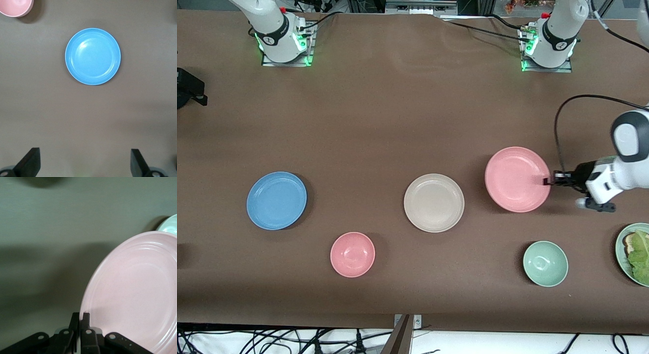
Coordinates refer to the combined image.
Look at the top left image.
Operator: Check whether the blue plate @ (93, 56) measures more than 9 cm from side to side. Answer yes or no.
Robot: yes
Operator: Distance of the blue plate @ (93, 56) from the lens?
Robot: roughly 56.3 cm
